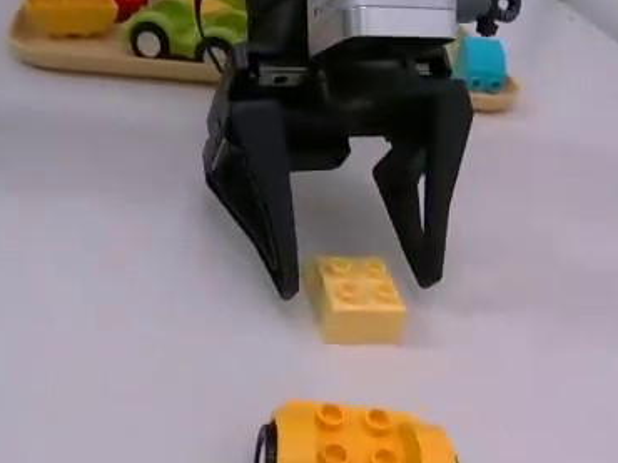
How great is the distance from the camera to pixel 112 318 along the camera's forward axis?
0.854 ft

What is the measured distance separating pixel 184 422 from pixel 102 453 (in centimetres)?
3.1

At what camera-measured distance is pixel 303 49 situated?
283mm

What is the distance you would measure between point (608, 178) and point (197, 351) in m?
0.327

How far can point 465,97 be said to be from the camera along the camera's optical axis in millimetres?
299

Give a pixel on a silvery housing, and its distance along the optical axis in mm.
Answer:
(383, 12), 226 mm

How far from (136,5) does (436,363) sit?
14.94 inches

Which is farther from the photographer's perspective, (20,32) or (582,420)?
(20,32)

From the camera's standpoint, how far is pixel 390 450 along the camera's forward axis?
205mm

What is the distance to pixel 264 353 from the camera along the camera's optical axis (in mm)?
262

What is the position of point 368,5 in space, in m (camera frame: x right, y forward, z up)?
(0.019, 0.225, 0.074)

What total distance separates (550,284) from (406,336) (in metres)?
0.098

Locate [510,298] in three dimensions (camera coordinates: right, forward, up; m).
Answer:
(0.096, 0.328, -0.033)

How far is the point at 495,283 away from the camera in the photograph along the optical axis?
33.5 centimetres

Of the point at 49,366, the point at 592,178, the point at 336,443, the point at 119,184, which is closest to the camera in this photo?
the point at 336,443

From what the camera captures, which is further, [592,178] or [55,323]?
[592,178]

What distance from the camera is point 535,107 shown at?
1.773 feet

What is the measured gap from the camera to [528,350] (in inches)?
11.76
